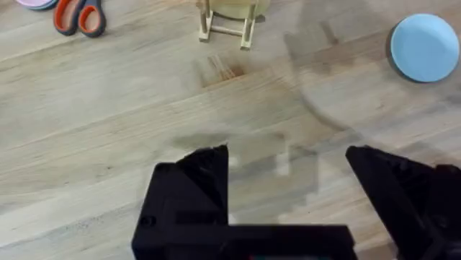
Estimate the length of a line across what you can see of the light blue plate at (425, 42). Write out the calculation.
Real size ≈ 11.3 cm
Edge pixels: (424, 14), (424, 81)
Apparent size = 81 - 14 = 67 px
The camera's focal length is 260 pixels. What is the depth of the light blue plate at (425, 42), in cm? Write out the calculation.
Distance from the camera = focal length × real size / apparent size = 260 × 11.3 / 67 = 43.9 cm
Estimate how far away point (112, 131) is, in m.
0.412
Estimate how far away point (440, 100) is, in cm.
43.3
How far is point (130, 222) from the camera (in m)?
0.404
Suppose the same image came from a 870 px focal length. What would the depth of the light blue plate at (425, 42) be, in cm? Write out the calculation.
Distance from the camera = focal length × real size / apparent size = 870 × 11.3 / 67 = 146.7 cm
